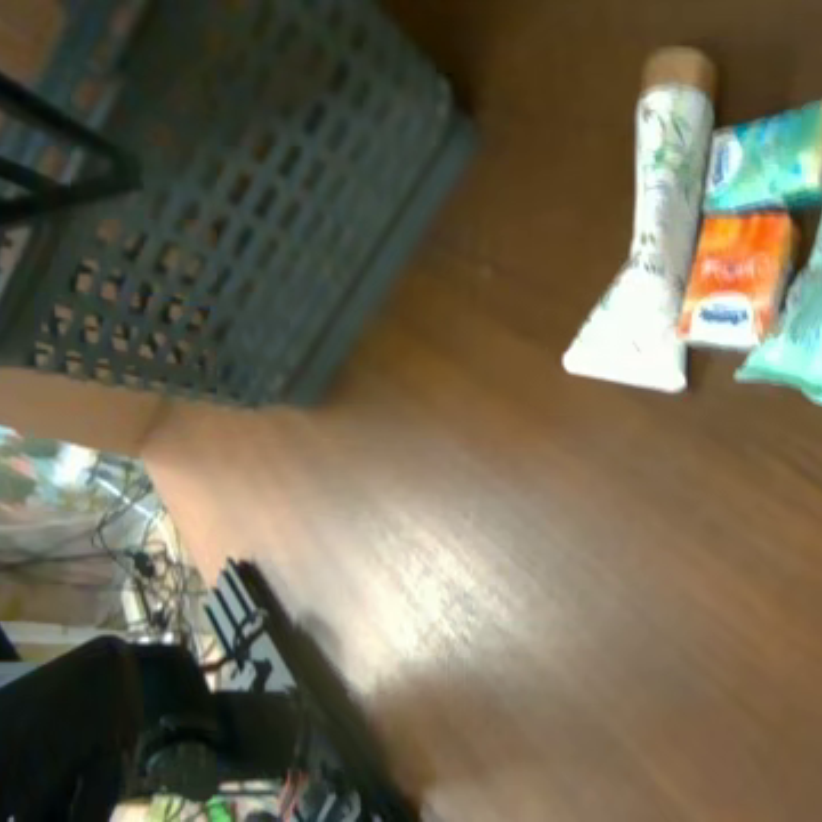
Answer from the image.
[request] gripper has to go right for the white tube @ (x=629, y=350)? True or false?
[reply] True.
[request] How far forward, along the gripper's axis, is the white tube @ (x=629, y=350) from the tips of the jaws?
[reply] In the gripper's forward direction, the gap from the tips to the white tube @ (x=629, y=350) measures 34.7 centimetres.
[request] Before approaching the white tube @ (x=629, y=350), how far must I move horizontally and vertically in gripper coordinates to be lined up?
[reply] The in-plane displacement from the gripper axis to the white tube @ (x=629, y=350) amounts to 7.3 centimetres to the right and 8.2 centimetres down.
